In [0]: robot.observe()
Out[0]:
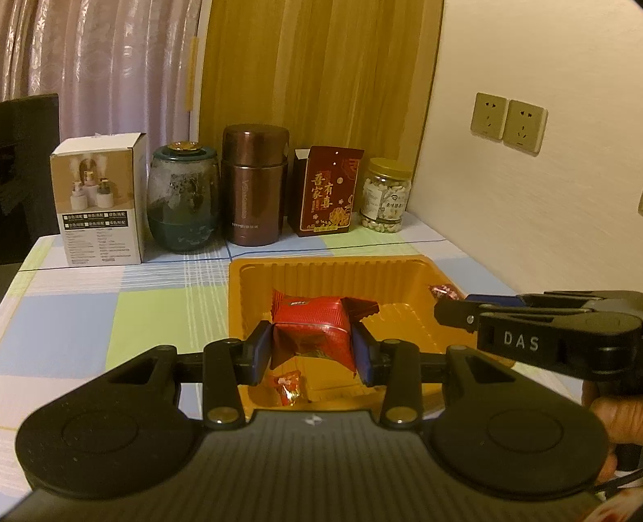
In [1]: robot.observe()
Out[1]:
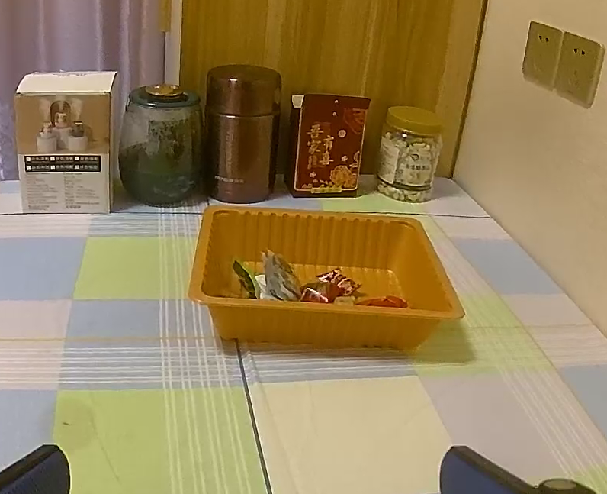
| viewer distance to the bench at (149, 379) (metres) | 0.505 |
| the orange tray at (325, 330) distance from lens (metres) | 0.558 |
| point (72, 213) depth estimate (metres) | 0.765 |
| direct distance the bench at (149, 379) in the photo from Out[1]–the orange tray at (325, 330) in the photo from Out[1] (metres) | 0.177 |
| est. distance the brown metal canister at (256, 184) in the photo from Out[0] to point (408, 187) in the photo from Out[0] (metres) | 0.313 |
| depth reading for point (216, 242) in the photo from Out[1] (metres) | 0.665 |
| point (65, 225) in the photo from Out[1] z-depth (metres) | 0.734 |
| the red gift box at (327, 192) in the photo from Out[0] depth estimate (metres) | 0.524 |
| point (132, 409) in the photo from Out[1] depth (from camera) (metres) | 0.467 |
